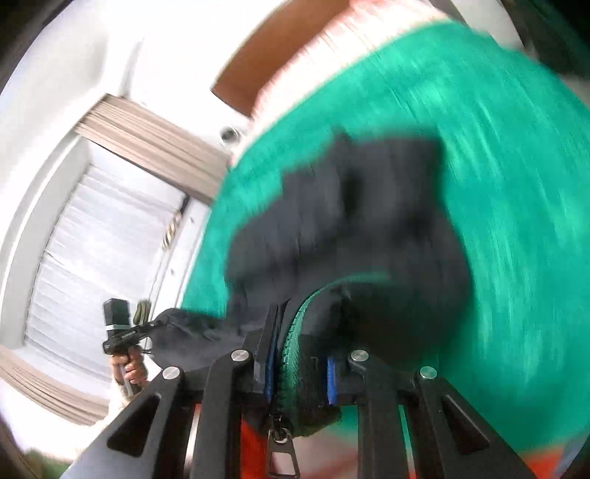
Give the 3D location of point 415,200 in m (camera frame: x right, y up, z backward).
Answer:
(0.159, 0.069, -0.266)

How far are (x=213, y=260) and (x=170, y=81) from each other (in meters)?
2.026

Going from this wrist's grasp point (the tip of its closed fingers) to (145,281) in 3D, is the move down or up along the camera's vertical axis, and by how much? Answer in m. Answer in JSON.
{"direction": "down", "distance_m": 0.321}

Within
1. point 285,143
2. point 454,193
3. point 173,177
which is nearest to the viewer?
point 454,193

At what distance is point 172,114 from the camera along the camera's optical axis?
1.859 meters

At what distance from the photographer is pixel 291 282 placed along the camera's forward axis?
1.301 feet

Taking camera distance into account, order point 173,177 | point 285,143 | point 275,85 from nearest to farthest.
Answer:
point 285,143
point 275,85
point 173,177

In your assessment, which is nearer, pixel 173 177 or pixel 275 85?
pixel 275 85

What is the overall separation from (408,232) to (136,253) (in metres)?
2.901

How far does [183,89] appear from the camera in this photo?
62.69 inches

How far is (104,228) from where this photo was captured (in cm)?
201.2

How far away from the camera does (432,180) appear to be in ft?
0.897

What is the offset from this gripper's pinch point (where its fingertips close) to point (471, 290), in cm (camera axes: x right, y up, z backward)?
(20.0, -0.7, -7.0)

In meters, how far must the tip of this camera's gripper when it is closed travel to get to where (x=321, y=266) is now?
0.225

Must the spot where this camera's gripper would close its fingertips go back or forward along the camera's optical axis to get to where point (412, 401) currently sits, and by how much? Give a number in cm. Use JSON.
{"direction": "back", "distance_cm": 6.7}

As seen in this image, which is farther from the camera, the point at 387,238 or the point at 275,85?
the point at 275,85

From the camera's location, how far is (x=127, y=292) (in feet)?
7.017

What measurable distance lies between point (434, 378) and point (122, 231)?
3.048 metres

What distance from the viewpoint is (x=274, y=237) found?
440 millimetres

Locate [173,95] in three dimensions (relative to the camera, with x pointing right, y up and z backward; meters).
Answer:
(-1.256, 1.613, -1.638)

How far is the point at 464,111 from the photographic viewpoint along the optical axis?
24.8 centimetres

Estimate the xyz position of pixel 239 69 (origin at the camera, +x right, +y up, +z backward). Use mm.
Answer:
(-475, 1518, -1369)

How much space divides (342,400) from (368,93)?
0.723 meters

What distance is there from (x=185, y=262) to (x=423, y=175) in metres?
2.271

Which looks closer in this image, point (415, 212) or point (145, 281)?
point (415, 212)

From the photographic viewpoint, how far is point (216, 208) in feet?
3.947

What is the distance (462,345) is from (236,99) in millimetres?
2209
